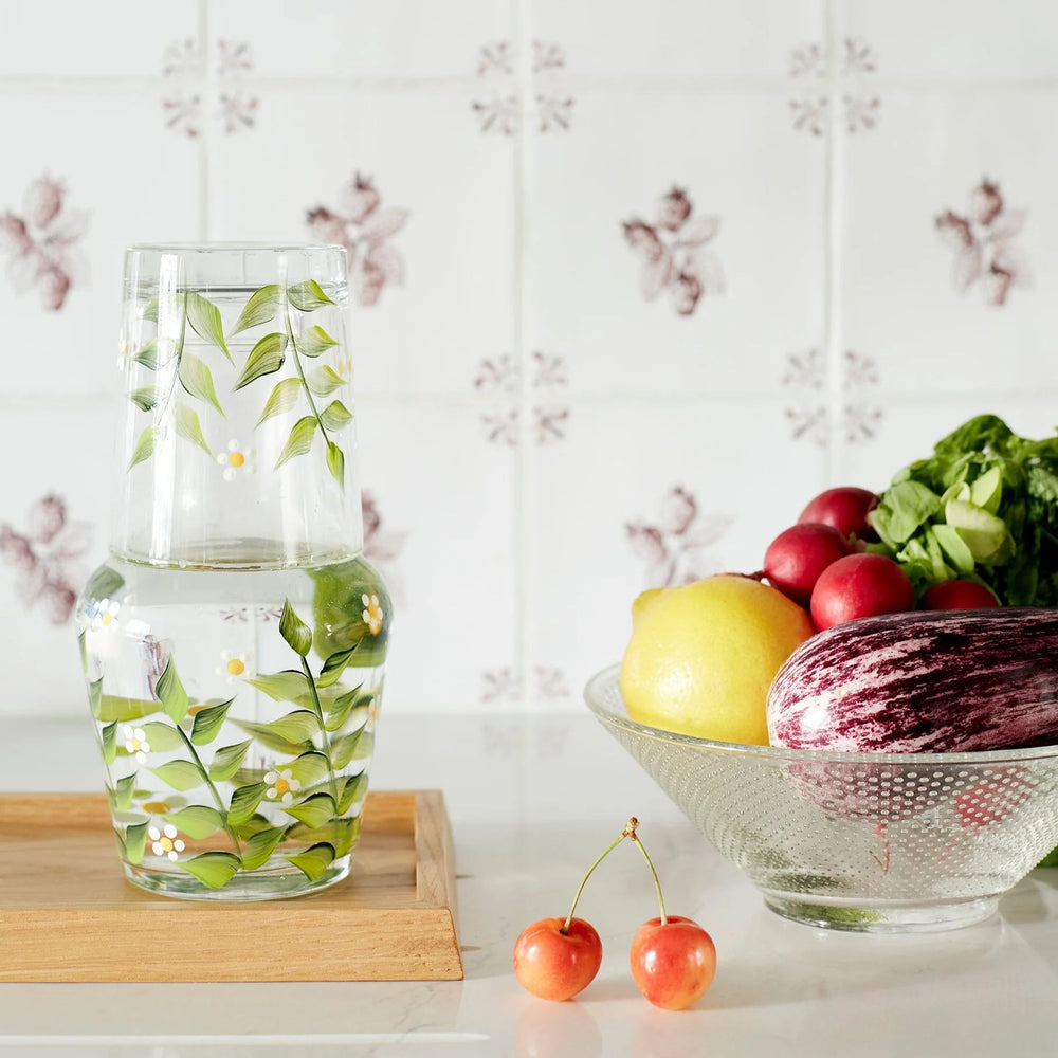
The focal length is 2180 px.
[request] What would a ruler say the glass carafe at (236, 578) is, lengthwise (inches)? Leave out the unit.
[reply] 7.4
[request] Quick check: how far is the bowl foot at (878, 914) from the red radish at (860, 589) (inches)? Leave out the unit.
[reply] 3.8
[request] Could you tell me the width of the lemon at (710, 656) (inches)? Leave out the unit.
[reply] 2.3
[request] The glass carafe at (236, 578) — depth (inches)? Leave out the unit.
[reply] 24.9
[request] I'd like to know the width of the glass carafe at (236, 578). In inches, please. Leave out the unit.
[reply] 3.4
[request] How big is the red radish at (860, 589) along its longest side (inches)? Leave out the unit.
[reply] 1.2
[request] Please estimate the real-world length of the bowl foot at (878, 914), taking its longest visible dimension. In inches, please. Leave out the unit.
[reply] 2.6
